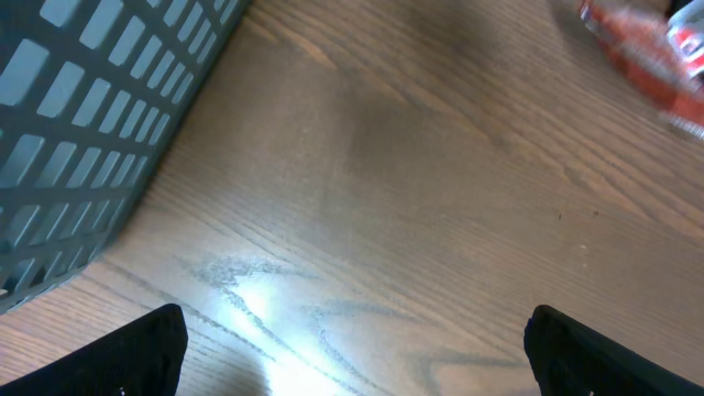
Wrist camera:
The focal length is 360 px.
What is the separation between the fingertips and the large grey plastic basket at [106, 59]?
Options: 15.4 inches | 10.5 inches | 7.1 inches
7.1 inches

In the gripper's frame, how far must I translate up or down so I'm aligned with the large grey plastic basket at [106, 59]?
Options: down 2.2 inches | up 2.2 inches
up 2.2 inches

